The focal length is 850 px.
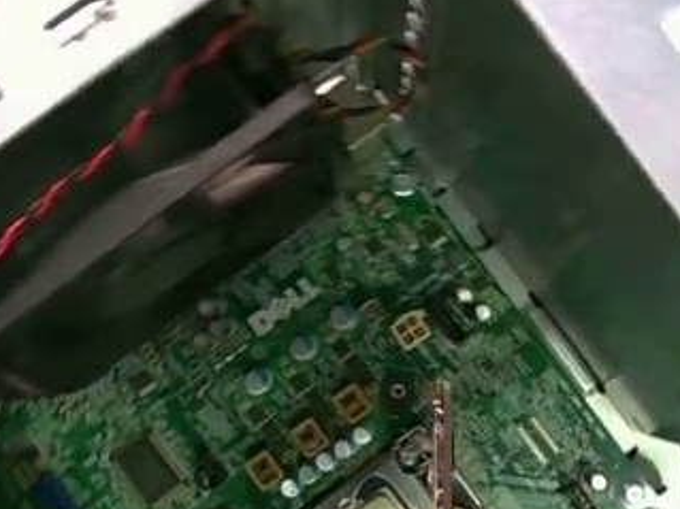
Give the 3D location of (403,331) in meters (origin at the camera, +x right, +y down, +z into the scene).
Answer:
(0.021, 0.026, 0.280)

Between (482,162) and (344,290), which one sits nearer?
(482,162)

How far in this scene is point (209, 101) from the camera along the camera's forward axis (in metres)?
0.152

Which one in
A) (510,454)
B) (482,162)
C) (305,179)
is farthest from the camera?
(510,454)

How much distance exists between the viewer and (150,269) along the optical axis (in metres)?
0.186

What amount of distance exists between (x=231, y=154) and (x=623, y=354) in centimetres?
14.3

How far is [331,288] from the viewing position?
0.952 ft

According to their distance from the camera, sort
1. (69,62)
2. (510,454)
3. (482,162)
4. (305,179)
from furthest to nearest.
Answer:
(510,454)
(482,162)
(305,179)
(69,62)

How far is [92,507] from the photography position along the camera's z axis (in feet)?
0.929

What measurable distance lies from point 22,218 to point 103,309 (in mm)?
54

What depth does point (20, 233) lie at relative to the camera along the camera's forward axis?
0.144 meters

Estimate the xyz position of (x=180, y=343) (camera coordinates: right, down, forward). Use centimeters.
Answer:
(-5.4, 3.1, 28.9)

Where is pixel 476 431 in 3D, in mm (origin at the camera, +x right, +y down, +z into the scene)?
(47, 60, 282)

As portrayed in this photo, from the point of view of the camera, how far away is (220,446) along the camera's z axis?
0.932 ft

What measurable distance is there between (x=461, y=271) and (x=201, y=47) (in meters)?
0.158

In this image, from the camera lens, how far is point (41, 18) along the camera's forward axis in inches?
5.47

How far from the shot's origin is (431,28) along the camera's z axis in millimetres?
205

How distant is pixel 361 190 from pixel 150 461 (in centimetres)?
11.6

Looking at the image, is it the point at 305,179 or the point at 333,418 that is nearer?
the point at 305,179

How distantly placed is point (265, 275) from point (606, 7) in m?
0.165

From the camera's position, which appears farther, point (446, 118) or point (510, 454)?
point (510, 454)

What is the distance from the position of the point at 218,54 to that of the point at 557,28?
6.0 cm

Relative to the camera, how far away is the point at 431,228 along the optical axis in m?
0.291
